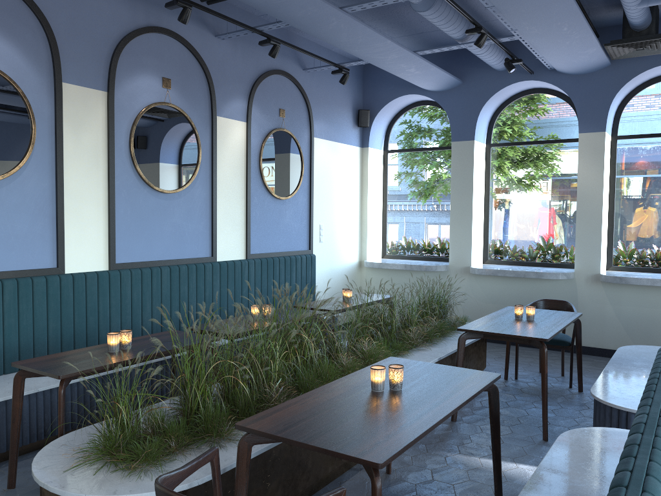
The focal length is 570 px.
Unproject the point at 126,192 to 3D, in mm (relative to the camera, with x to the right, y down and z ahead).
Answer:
(-1820, -492, 5101)

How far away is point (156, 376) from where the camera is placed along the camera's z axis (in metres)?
4.76

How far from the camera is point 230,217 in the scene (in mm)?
6232

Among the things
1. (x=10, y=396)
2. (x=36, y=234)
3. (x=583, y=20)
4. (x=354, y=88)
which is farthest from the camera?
(x=354, y=88)

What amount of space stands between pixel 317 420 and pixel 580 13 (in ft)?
14.6

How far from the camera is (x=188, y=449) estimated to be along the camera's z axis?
2827 millimetres

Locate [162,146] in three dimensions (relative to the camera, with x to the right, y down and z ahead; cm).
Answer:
(-159, -95, 540)

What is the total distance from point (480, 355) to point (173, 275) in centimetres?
315

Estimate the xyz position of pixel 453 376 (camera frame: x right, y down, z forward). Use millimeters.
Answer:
(682, 711, 3177)

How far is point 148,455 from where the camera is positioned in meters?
2.65

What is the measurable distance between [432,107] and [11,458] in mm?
6952

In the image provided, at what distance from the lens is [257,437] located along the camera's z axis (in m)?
2.42

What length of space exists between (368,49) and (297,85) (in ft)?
4.63

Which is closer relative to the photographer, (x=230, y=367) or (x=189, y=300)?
(x=230, y=367)

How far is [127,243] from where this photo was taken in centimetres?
513

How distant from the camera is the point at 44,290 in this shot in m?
4.42

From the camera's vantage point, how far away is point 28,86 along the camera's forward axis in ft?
14.2

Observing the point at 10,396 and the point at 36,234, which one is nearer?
the point at 10,396

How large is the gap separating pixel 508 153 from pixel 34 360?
6446mm

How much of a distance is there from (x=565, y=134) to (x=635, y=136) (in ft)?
2.70

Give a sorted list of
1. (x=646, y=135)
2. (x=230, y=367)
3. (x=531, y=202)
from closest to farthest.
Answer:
(x=230, y=367), (x=646, y=135), (x=531, y=202)

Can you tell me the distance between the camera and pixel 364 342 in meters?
4.57
